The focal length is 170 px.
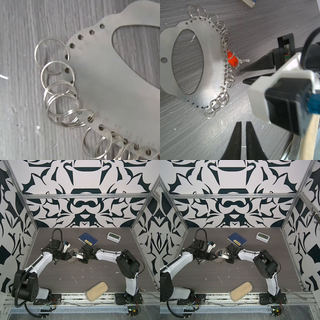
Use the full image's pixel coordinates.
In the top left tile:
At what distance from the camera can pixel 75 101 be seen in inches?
4.90

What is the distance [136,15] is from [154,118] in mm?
81

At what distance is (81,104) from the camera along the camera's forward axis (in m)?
0.123

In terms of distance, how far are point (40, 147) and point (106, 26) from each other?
0.322ft

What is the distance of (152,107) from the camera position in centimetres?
12.1

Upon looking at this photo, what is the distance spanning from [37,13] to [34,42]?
0.072ft

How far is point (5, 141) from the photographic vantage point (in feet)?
0.394

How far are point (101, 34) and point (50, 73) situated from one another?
0.158ft

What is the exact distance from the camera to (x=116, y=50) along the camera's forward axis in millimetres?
134

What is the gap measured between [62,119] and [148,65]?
0.078 meters

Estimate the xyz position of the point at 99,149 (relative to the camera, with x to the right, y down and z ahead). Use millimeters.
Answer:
(14, 48, 116)

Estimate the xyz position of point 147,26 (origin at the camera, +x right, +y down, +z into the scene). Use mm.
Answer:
(57, -42, 138)

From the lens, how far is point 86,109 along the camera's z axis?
0.120m

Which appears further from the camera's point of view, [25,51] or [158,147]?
[25,51]

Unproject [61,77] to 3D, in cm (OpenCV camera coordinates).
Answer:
(-1.2, -0.1, 12.9)

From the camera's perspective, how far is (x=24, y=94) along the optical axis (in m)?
0.127

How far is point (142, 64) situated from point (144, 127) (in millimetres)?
47

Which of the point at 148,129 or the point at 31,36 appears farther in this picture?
the point at 31,36

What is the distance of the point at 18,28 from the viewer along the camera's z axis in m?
0.139

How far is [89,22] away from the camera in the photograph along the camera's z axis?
139 millimetres
